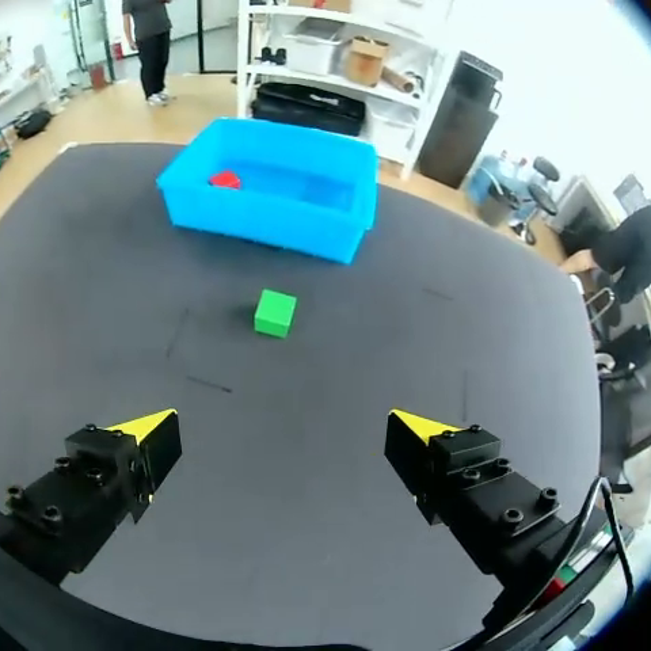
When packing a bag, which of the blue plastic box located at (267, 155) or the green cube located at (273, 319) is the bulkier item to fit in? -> the blue plastic box
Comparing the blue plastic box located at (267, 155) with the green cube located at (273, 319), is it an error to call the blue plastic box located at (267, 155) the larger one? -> no
